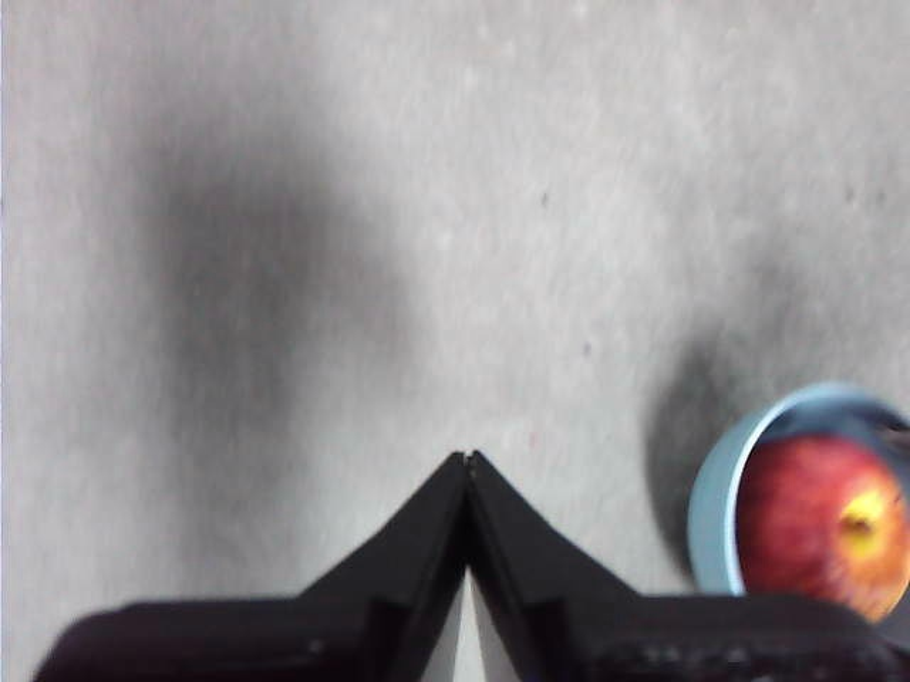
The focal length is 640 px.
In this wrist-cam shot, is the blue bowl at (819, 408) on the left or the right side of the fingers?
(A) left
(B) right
B
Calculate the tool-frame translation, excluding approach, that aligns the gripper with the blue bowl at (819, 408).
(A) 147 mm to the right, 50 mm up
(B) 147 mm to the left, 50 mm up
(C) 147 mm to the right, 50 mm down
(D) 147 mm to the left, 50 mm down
C
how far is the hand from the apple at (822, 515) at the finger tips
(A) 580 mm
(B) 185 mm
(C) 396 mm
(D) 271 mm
B
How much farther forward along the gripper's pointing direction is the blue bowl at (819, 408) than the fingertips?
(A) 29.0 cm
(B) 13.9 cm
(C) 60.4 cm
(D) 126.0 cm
B
